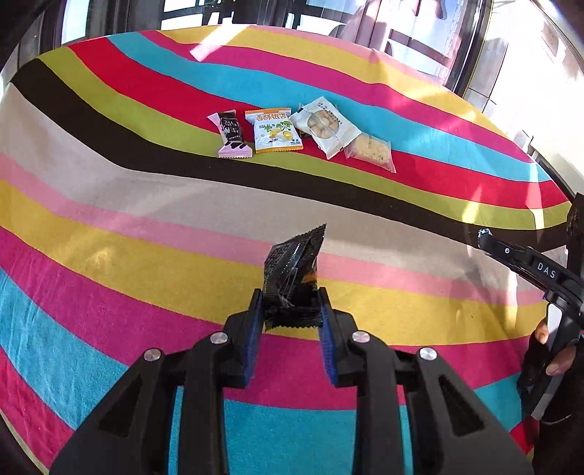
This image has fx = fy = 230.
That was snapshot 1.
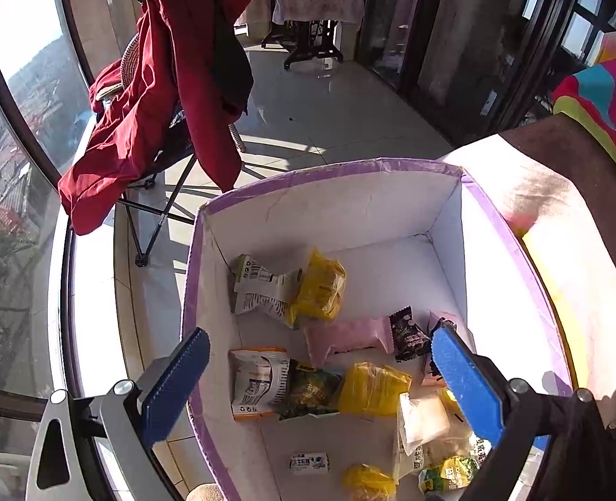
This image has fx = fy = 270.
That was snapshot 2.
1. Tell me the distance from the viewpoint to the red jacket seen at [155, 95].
40.1 cm
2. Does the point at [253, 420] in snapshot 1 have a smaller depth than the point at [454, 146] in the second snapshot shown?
yes
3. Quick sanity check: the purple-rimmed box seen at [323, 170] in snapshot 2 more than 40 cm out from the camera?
no
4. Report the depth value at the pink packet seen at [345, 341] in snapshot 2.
24.2 cm
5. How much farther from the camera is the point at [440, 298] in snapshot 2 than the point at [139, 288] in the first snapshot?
15.2 cm
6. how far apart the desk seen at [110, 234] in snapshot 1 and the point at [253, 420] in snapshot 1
17.0 cm
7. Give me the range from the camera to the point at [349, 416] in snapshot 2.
21.4 cm
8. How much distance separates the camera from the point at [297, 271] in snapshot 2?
27.0 cm
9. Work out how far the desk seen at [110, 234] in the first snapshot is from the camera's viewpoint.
14.0 cm
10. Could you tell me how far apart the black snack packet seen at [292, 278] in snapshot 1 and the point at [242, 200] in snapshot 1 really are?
10.9 cm
